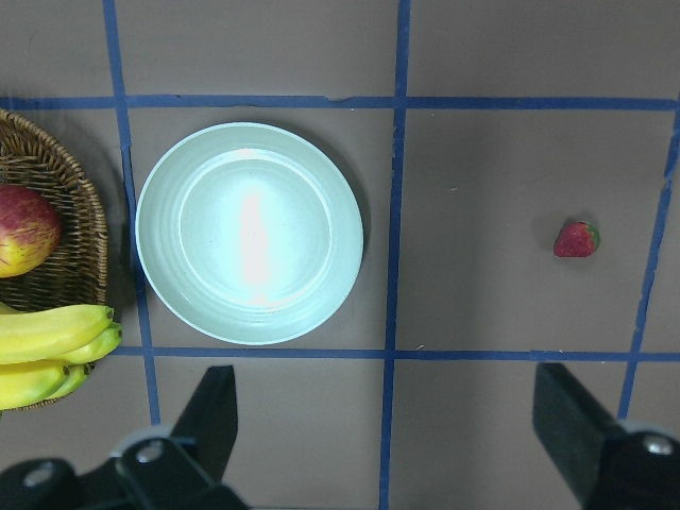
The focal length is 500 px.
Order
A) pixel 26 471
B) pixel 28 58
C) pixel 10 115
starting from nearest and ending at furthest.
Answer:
pixel 26 471, pixel 10 115, pixel 28 58

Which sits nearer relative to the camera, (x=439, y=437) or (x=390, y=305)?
(x=390, y=305)

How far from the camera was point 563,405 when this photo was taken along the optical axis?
0.406 feet

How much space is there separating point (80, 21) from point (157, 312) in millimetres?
262

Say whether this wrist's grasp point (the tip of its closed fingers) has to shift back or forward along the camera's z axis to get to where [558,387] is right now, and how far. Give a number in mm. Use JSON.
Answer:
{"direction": "back", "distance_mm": 32}

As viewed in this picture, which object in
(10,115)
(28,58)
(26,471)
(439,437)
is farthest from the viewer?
(439,437)

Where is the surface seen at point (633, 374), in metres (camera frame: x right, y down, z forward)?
(0.283, 0.121, 0.492)

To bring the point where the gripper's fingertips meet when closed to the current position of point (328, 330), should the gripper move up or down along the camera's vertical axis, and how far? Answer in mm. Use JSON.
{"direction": "down", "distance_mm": 37}

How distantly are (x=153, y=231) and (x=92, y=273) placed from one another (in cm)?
6.7

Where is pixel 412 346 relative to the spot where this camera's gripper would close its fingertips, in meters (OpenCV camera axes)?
(0.051, 0.053, 0.327)

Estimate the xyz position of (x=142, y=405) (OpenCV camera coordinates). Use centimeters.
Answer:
(-21.1, 15.6, 51.0)

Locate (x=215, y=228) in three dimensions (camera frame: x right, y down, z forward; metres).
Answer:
(-0.120, -0.022, 0.447)

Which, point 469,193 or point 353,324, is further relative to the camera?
point 353,324

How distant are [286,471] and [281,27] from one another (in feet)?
1.432

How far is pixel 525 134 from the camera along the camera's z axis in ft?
1.404

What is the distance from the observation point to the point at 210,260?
0.455 meters

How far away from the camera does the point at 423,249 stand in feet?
1.504

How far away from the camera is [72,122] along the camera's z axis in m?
0.431

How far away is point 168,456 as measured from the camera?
0.321ft

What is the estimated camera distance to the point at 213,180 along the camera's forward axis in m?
0.434

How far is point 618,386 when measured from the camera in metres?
0.496

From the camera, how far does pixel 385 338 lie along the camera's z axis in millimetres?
484

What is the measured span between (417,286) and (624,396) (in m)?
0.244

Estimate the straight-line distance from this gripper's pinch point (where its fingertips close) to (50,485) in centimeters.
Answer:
9.6

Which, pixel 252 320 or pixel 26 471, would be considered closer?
pixel 26 471

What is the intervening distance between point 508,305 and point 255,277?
0.240m

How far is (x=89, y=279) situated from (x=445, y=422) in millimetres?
371
